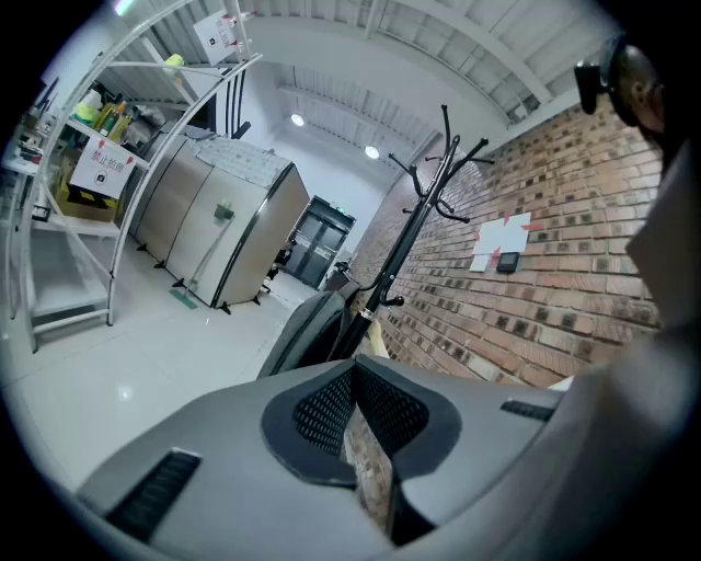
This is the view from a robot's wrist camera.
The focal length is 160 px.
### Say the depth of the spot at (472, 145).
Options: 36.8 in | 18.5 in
36.8 in

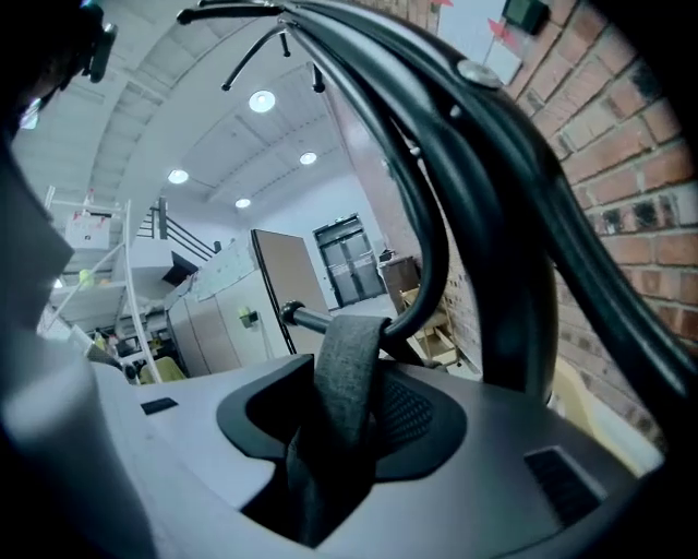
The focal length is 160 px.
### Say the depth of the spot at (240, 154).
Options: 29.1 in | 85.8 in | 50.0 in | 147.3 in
147.3 in

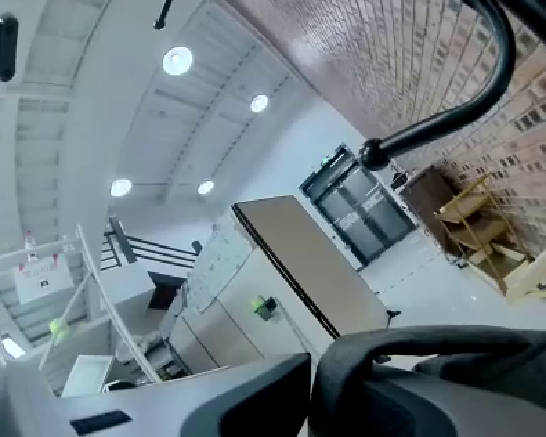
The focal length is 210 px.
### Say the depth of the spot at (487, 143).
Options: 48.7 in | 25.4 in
25.4 in

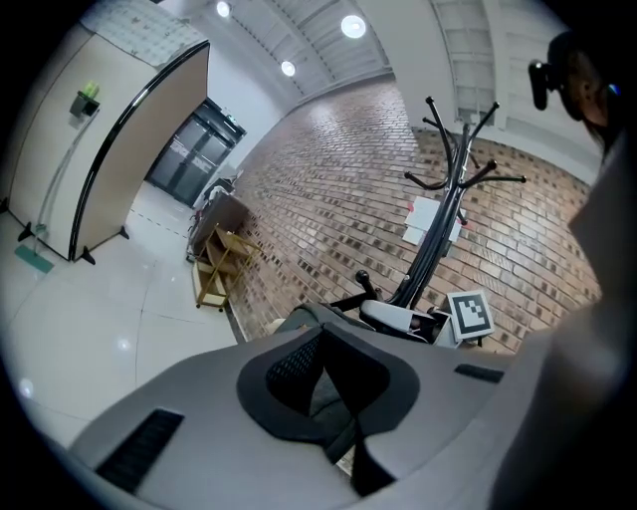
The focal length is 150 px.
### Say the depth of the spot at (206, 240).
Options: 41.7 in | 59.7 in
59.7 in

